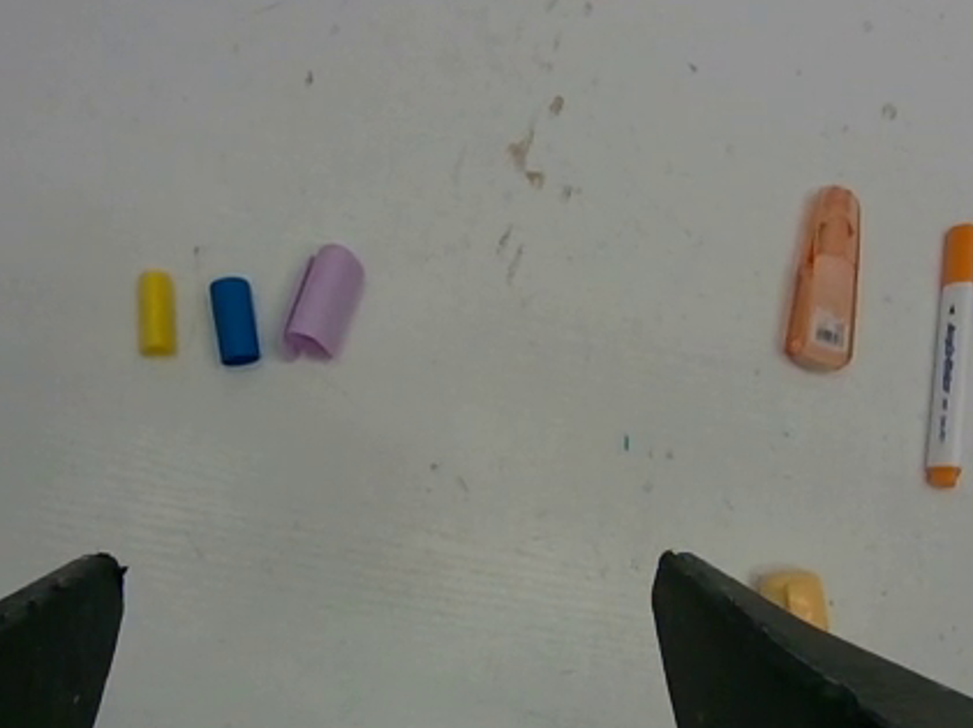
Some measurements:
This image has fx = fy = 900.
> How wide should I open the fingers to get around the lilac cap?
Approximately 2 cm
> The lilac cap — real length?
Approximately 4 cm
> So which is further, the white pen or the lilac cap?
The white pen
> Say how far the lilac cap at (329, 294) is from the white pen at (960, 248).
Approximately 28 cm
